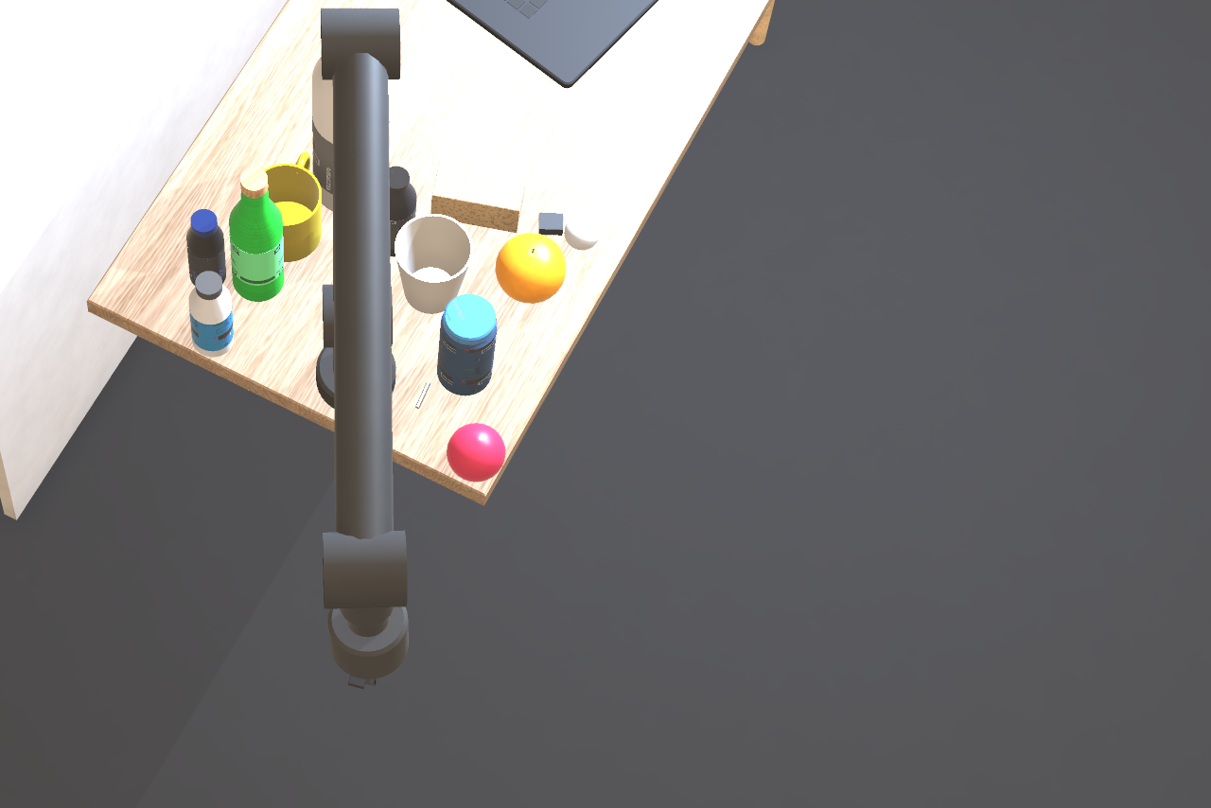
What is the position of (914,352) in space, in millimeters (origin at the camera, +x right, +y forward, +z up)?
(462, 4311, 77)

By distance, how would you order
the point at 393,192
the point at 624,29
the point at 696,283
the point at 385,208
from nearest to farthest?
the point at 385,208 → the point at 393,192 → the point at 624,29 → the point at 696,283

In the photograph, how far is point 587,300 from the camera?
3.39 metres

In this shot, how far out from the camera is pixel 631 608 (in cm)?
409.0

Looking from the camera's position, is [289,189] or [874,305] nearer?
[289,189]

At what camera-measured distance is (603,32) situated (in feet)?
11.61

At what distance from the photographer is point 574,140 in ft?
11.42

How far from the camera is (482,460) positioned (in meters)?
3.22

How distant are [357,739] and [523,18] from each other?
105.9 cm

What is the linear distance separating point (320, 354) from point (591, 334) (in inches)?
40.76

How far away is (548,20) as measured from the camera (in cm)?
353.8

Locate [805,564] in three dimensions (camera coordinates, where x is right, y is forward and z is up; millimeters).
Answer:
(288, 4144, -231)

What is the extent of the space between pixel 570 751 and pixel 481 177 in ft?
3.17

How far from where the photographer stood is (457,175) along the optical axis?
338.3cm

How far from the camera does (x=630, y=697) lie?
403.2 centimetres

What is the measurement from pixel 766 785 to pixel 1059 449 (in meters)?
0.70

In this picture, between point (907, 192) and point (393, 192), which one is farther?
point (907, 192)
